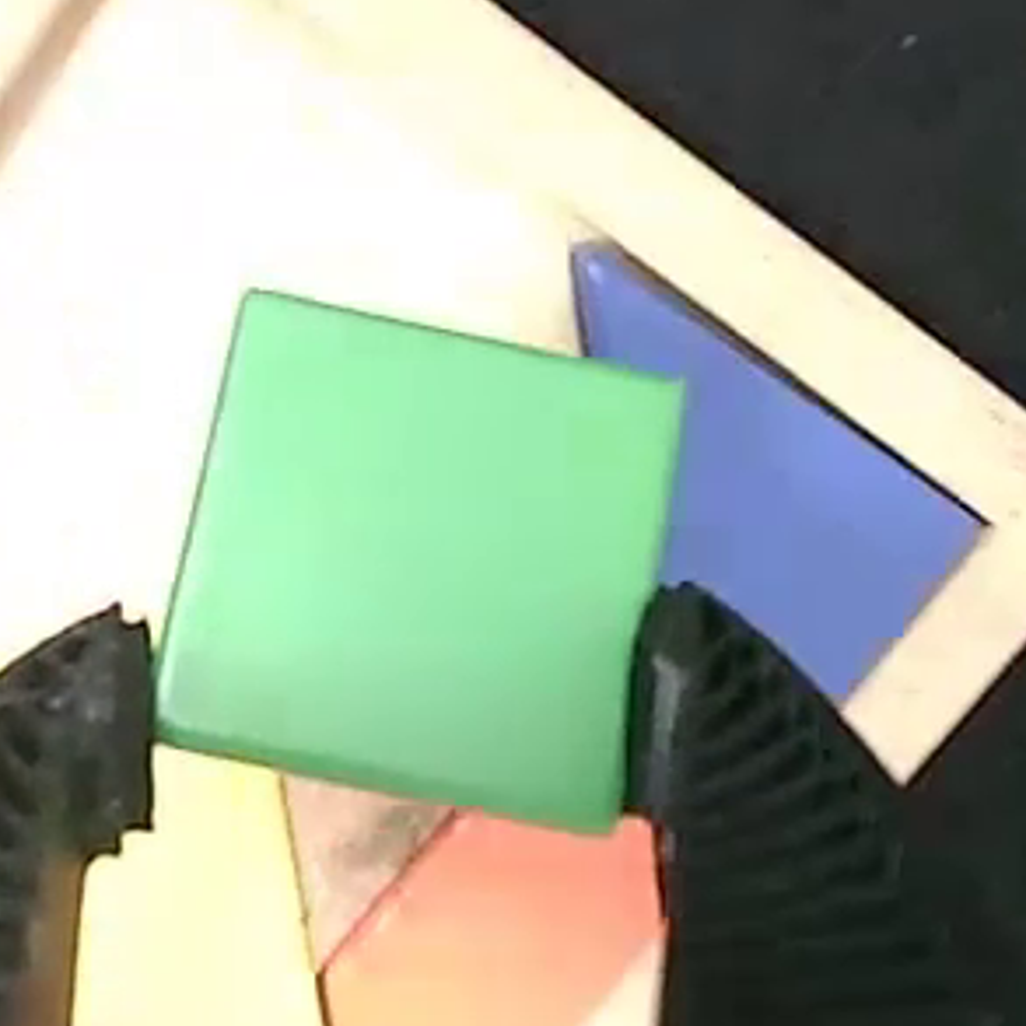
[request] What does the green square measure across? A rough figure will do.
[reply] Approximately 4 cm
[request] What depth does the camera see the green square at? A rough figure will do.
[reply] Approximately 14 cm
